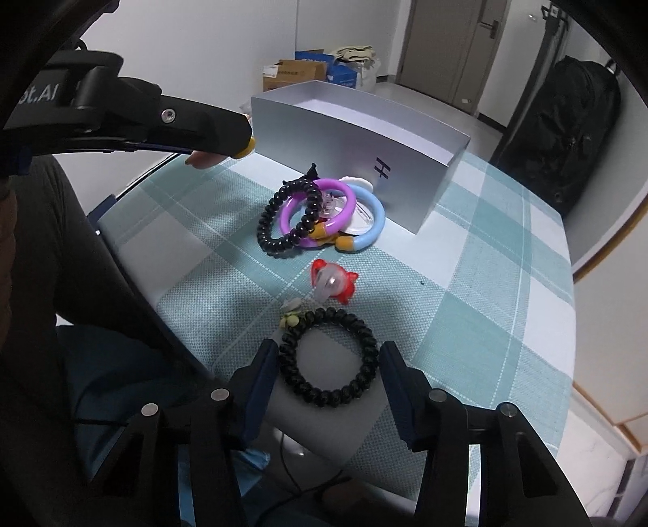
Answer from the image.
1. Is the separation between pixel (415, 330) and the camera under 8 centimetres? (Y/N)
N
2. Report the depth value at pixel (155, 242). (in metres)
Depth: 0.153 metres.
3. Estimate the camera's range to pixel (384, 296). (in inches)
The camera is 5.8 inches from pixel (384, 296).
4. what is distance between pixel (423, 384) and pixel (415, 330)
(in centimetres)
About 5.9 centimetres.
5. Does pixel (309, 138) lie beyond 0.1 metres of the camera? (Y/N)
Y
